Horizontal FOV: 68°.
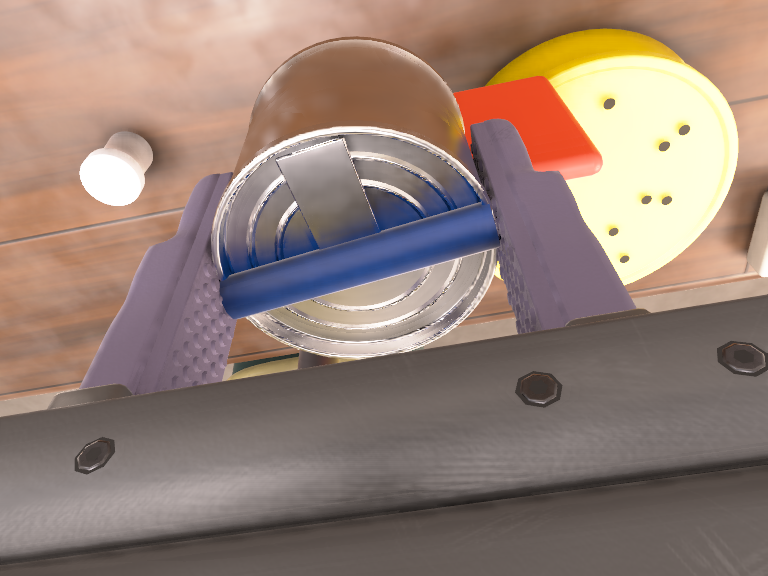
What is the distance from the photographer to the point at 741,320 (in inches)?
2.44

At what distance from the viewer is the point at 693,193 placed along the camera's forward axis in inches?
12.94

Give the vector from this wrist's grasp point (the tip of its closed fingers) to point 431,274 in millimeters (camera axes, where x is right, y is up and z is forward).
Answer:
(18, -25, -19)

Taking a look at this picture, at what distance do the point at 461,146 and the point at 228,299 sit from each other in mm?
60

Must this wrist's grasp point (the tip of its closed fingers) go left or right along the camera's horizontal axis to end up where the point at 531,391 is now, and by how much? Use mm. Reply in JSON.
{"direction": "right", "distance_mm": 22}

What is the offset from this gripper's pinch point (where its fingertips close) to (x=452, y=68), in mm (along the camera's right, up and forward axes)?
(46, 96, 172)

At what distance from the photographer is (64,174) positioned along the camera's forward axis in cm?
35.6

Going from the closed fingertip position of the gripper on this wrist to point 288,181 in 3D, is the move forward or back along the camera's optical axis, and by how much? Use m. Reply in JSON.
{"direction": "back", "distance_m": 0.038}

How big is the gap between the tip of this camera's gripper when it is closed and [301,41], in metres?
0.196

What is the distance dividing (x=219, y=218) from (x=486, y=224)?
0.175 feet

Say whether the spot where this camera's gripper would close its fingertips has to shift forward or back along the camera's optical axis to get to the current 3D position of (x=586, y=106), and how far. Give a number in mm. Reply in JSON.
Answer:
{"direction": "forward", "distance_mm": 144}

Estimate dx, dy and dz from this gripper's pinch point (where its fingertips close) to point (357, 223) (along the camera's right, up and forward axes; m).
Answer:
(0.001, -0.015, -0.031)

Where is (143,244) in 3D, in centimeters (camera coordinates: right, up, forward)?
(-16.5, 3.0, 39.1)

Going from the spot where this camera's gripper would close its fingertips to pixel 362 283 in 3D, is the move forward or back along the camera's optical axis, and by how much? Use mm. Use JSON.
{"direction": "back", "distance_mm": 29}

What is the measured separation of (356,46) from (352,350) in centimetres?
7.5

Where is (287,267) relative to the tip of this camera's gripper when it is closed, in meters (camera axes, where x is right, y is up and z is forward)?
(-0.014, -0.024, -0.029)

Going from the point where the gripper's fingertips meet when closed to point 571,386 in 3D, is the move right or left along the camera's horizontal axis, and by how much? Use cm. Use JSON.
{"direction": "right", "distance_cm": 2.7}

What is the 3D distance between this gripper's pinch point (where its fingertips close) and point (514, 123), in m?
0.120

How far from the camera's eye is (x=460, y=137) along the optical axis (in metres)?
0.128

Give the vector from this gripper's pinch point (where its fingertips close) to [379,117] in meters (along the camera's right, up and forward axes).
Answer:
(0.006, 0.005, -0.041)
